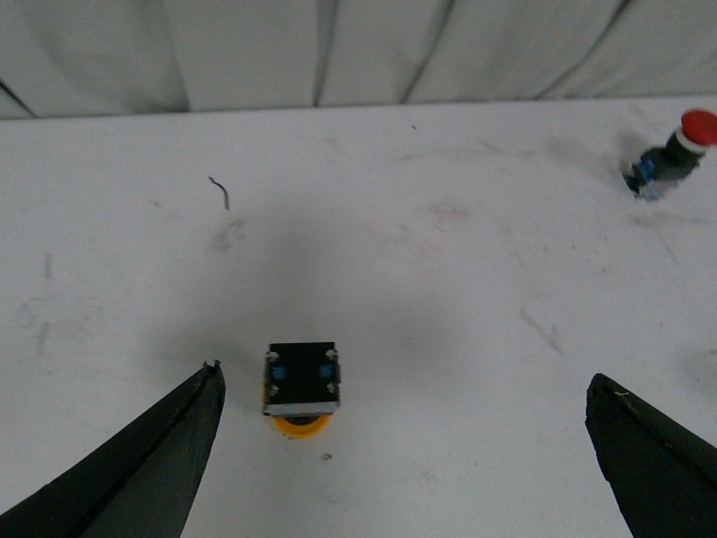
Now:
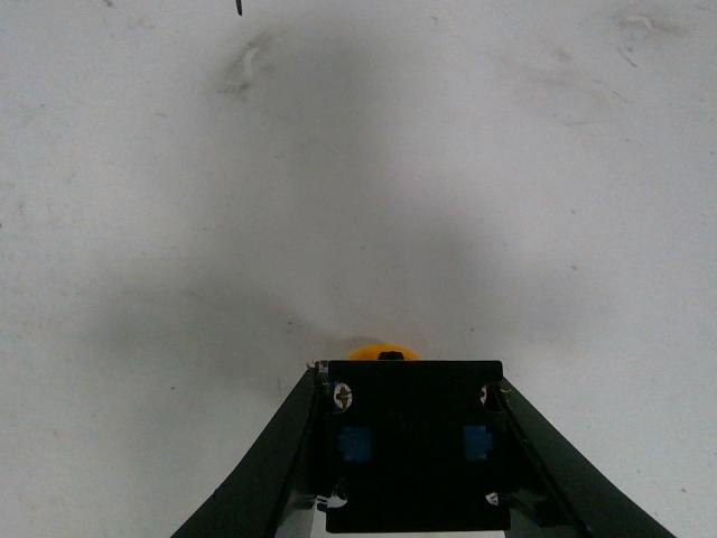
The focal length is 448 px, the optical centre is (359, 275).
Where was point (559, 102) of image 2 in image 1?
[401, 251]
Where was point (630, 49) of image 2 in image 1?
[440, 223]
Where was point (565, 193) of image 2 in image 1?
[404, 298]
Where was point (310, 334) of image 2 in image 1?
[258, 376]
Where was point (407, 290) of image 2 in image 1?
hidden
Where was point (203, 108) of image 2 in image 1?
[204, 257]
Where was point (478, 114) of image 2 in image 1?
[355, 258]
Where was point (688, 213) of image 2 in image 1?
[474, 308]
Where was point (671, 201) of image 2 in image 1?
[465, 301]
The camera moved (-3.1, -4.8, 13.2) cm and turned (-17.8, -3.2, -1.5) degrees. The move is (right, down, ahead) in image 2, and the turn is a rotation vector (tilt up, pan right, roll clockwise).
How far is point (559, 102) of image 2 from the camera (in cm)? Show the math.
Match in image 1: (401, 251)
Lens distortion: small
Without the rotation = (401, 251) rotated by (17.8, 3.2, 1.5) degrees = (433, 105)
Disparity in x = 433 - 559 = -126 px
Pixels from centre = 433 - 359 = 74 px
Depth = (focal length · move right - pixels from centre · move ahead) / disparity = (448 · (-3.1) - 74 · 13.2) / (-126) = (-1388.8 - 976.8) / (-126) = -2365.6 / (-126) = 18.8 cm
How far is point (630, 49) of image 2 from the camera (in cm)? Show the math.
Match in image 1: (440, 223)
Lens distortion: small
Without the rotation = (440, 223) rotated by (17.8, 3.2, 1.5) degrees = (478, 73)
Disparity in x = 478 - 630 = -152 px
Pixels from centre = 478 - 359 = 119 px
Depth = (focal length · move right - pixels from centre · move ahead) / disparity = (448 · (-3.1) - 119 · 13.2) / (-152) = (-1388.8 - 1570.8) / (-152) = -2959.6 / (-152) = 19.5 cm
